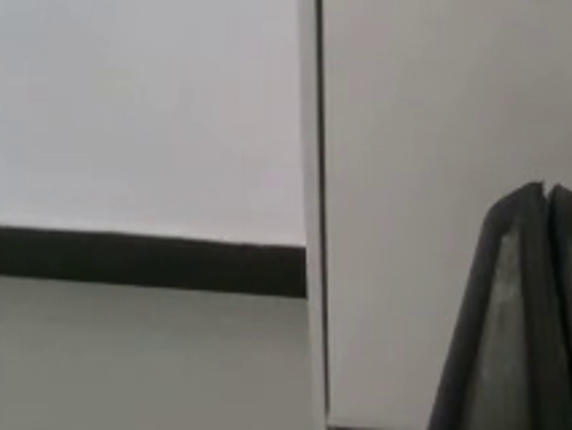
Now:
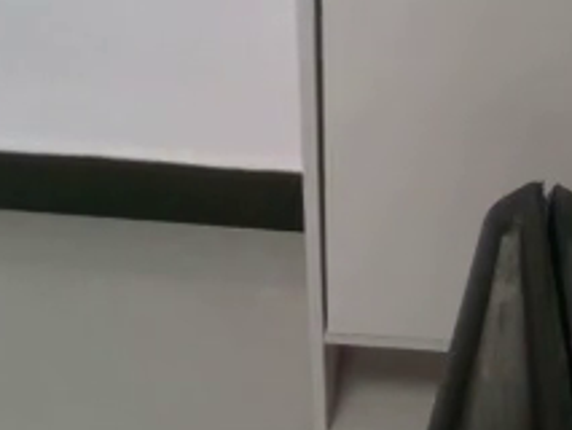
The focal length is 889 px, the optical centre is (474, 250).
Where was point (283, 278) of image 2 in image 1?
[287, 344]
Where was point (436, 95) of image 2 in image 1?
[426, 233]
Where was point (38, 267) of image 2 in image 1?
[61, 335]
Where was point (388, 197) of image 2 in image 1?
[384, 312]
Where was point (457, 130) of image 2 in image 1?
[445, 259]
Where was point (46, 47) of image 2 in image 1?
[70, 138]
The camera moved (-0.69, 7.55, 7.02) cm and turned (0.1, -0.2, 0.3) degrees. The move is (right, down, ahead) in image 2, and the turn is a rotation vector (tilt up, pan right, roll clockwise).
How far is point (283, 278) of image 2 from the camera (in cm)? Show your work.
In image 1: (287, 344)
Lens distortion: small
Without the rotation = (287, 344) rotated by (-0.1, 0.2, -0.3) degrees = (291, 346)
Shift in y = 346 − 278 = 68 px
Pixels from centre = 346 − 250 = 96 px
Depth = (focal length × move down − pixels from centre × move ahead) / shift = (889 × 7.55 − 96 × 7.02) / 68 = (6711.95 − 673.92) / 68 = 6038.03 / 68 = 88.8 cm
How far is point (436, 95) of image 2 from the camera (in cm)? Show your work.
In image 1: (426, 233)
Lens distortion: small
Without the rotation = (426, 233) rotated by (-0.1, 0.2, -0.3) degrees = (429, 235)
Shift in y = 235 − 95 = 140 px
Pixels from centre = 235 − 250 = -15 px
Depth = (focal length × move down − pixels from centre × move ahead) / shift = (889 × 7.55 − (-15) × 7.02) / 140 = (6711.95 − (-105.3)) / 140 = 6817.25 / 140 = 48.7 cm
